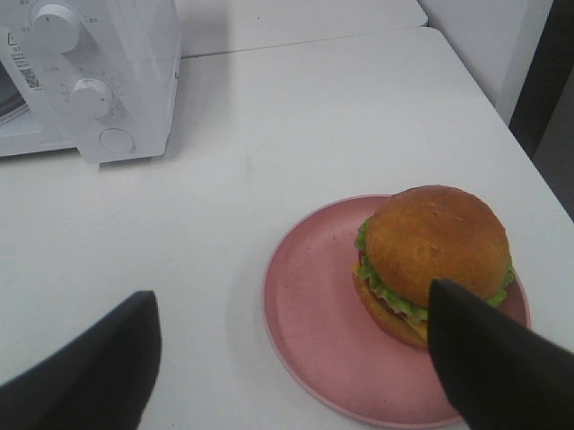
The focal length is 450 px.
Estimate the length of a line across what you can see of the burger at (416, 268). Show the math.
Physical span: about 12.1 cm
Edges: (362, 299), (499, 221)
Span in pixels = sqrt((499 - 362)^2 + (299 - 221)^2) = 158 px
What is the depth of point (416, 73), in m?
0.625
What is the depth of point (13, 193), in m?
0.528
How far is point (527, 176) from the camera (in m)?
0.483
